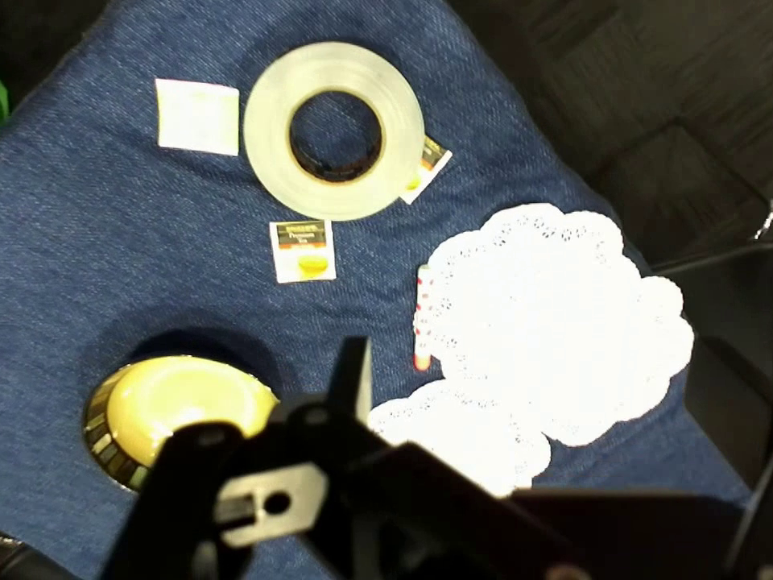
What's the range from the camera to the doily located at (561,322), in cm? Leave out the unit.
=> 67.2
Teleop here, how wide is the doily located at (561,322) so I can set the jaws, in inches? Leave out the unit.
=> 9.7
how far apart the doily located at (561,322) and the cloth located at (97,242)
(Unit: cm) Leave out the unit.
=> 48.2
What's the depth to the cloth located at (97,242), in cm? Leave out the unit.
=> 53.9
